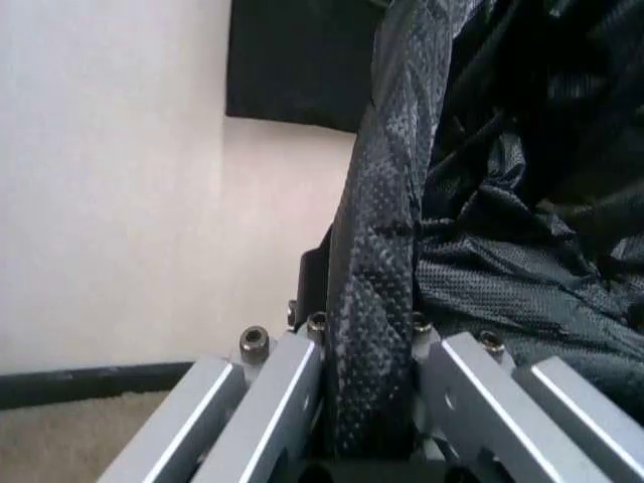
measured depth of the spot at pixel (213, 43): 35.2 centimetres
range the spot at pixel (151, 391) to the spot at pixel (274, 169): 38.6 centimetres
the spot at pixel (473, 401) camera range: 7.1 centimetres
